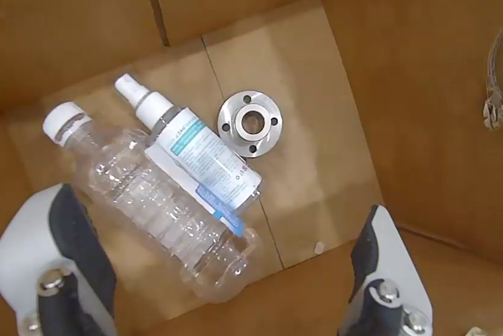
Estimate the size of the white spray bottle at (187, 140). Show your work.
Real size ~ 14.3 cm
Endpoints: (120, 76), (252, 201)
Size in pixels = sqrt((252 - 120)**2 + (201 - 76)**2) = 182 px
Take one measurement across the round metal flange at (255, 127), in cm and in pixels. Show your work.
Real size ~ 5.6 cm
Endpoints: (227, 99), (274, 146)
Size in pixels = sqrt((274 - 227)**2 + (146 - 99)**2) = 66 px
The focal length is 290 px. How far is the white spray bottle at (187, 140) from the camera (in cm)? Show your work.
Distance from the camera = focal length * real size / size in pixels = 290 * 14.3 / 182 = 22.8 cm
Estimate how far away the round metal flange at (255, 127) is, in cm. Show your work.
Distance from the camera = focal length * real size / size in pixels = 290 * 5.6 / 66 = 24.6 cm
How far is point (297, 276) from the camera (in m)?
0.248
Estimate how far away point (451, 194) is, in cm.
19.6
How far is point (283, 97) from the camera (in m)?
0.255
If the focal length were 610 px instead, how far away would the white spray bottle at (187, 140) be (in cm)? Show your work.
Distance from the camera = focal length * real size / size in pixels = 610 * 14.3 / 182 = 47.9 cm
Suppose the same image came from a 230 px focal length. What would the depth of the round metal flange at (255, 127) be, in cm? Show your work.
Distance from the camera = focal length * real size / size in pixels = 230 * 5.6 / 66 = 19.5 cm
